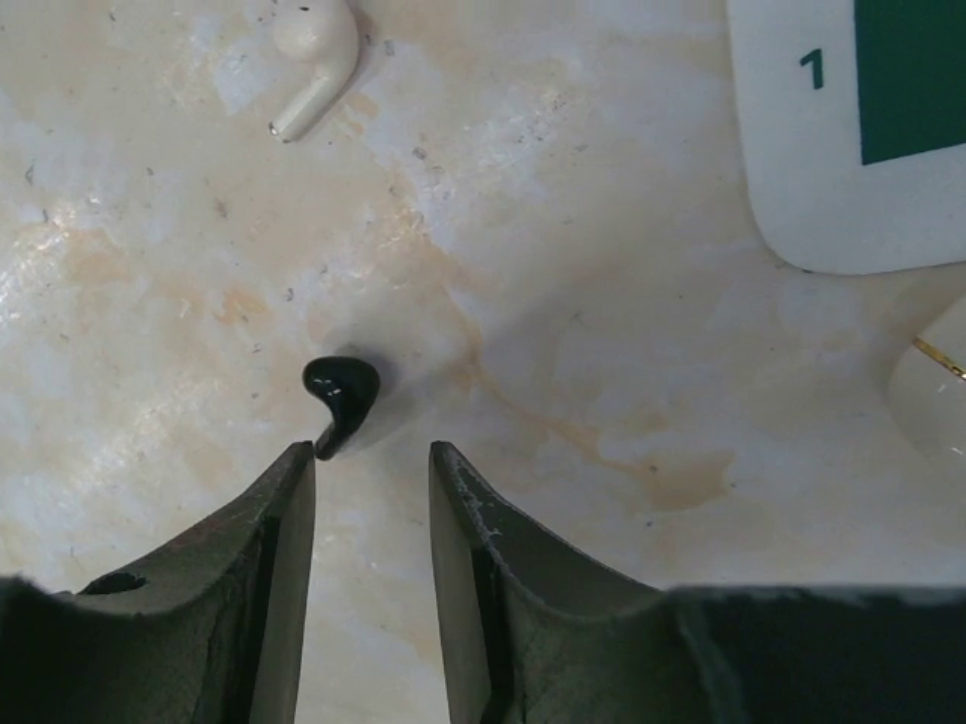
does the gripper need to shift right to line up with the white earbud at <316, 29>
no
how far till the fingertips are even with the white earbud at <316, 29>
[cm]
roughly 5.3 cm
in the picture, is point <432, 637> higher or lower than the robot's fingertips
lower
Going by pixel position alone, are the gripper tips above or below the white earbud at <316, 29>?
below
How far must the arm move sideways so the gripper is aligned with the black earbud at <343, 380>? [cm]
0.7 cm left
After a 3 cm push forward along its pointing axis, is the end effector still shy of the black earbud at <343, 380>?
no
